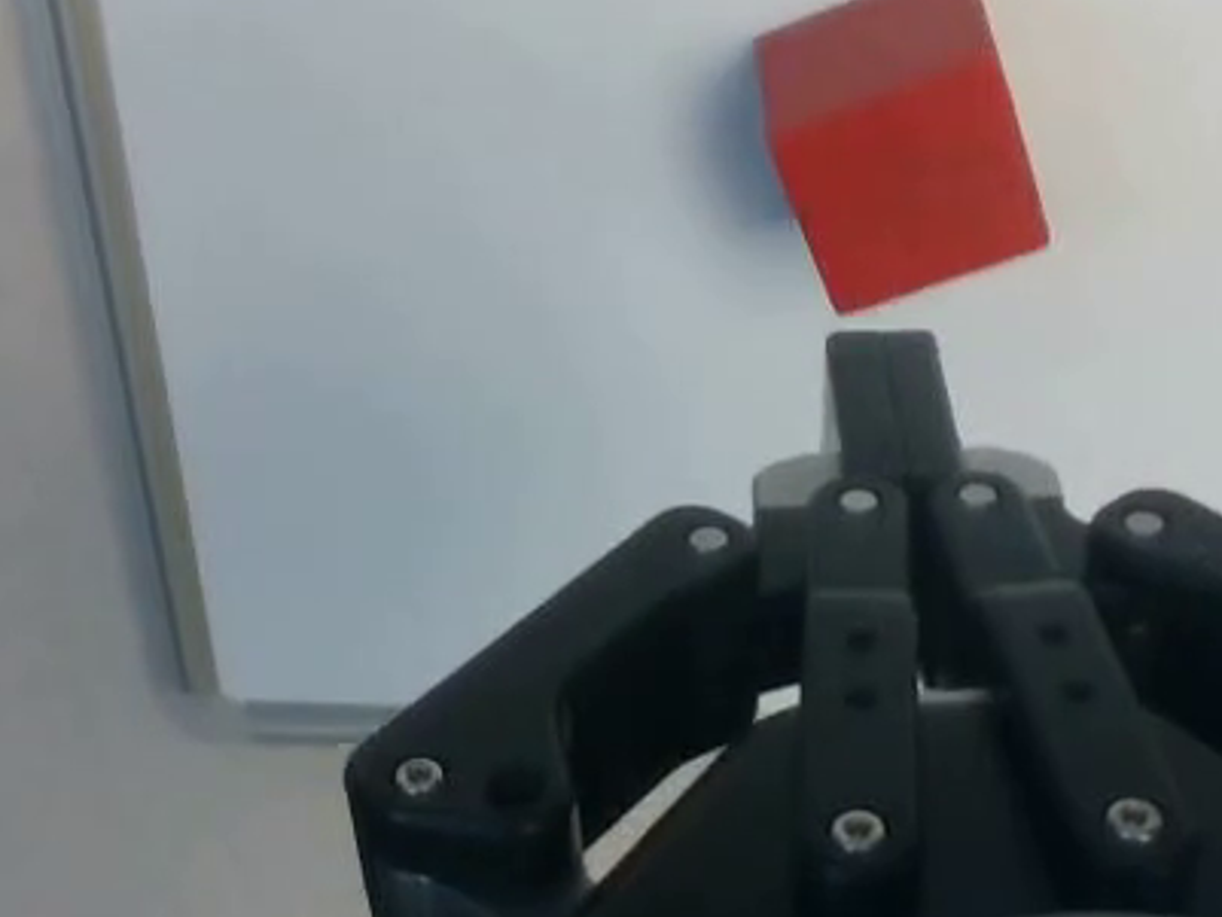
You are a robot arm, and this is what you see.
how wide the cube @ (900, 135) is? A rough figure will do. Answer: 5 cm
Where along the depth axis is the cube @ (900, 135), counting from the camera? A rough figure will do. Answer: 38 cm
